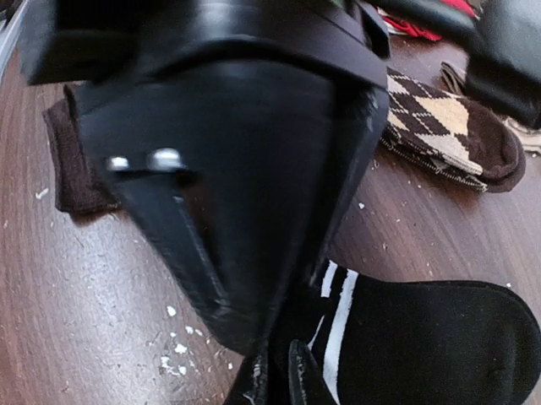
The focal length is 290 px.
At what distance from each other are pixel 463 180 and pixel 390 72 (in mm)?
87

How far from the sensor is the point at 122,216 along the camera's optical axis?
0.363 ft

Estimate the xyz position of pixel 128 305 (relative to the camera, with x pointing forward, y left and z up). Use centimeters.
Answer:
(9.6, 5.6, -4.0)

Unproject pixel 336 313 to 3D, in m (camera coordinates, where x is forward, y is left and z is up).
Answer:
(0.105, -0.024, -0.044)

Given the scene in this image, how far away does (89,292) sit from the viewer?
95 mm

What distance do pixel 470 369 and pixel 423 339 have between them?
0.033 metres

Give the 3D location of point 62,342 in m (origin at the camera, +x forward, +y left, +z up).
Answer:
(0.083, 0.084, -0.057)

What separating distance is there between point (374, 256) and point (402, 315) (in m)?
0.030

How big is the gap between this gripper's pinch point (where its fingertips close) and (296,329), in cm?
1.2

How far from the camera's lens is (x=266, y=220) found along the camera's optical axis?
0.148ft

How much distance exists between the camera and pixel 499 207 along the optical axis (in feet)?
0.493

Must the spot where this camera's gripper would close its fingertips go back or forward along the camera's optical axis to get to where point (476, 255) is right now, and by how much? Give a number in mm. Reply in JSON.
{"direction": "forward", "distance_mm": 39}

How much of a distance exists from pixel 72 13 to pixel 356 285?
0.121 meters

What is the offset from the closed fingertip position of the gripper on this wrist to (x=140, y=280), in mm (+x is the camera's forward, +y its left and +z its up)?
(9, 54, 23)

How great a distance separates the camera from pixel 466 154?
148mm

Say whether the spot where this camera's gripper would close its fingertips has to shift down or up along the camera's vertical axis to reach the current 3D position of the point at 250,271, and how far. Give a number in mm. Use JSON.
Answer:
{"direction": "up", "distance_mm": 41}

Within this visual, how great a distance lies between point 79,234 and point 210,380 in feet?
0.265

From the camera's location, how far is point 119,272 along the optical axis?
3.97 inches

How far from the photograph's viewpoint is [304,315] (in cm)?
9.6

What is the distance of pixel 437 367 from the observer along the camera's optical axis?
9.5 centimetres

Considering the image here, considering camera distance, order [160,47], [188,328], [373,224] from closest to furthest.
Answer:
[160,47]
[188,328]
[373,224]

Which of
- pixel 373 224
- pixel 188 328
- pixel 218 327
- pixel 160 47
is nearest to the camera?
pixel 160 47

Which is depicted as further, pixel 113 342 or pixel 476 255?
pixel 476 255

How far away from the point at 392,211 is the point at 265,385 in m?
0.100

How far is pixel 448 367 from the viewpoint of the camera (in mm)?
95

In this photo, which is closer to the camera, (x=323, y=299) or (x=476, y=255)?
(x=323, y=299)
